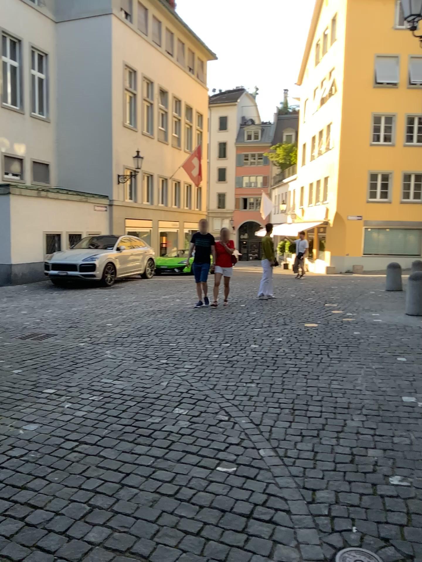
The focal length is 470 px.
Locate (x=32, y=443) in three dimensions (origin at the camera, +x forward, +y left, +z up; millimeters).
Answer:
(2830, 1075, -1025)

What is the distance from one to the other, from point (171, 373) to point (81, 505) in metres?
2.25

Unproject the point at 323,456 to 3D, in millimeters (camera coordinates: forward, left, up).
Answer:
(2736, -663, -1068)

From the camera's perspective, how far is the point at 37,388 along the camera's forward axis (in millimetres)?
3885

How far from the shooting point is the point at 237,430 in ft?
10.2

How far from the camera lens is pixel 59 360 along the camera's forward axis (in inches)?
189

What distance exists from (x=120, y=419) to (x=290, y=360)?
2115 millimetres

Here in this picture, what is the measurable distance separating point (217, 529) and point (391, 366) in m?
2.95

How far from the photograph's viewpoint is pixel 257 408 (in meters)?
3.52

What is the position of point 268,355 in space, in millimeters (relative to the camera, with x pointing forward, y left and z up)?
(4977, -619, -864)

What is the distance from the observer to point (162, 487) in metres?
2.36

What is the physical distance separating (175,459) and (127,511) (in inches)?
22.4

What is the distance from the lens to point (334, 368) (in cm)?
445

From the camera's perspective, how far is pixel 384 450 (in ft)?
9.15

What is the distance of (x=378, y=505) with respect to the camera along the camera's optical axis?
2.23 m

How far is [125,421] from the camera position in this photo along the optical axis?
3.21 metres
